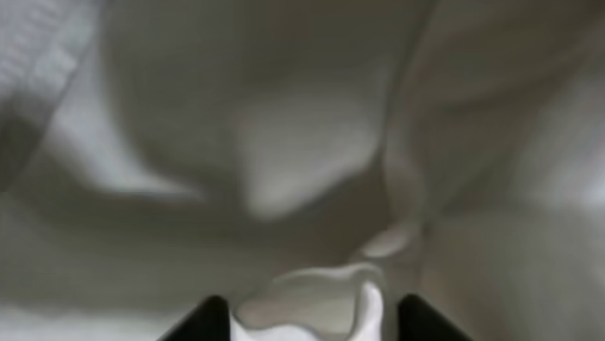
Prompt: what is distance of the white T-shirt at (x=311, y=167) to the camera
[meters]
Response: Roughly 0.098 m.

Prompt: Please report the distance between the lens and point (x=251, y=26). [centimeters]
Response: It's about 7.8 cm away.

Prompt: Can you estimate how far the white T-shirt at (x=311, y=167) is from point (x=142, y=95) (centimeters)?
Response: ~4.2 cm

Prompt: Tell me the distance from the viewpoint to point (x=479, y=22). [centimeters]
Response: That's 8.6 cm.

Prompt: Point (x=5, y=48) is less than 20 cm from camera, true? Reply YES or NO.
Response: YES

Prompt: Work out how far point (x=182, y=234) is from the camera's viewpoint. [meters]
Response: Approximately 0.099 m.

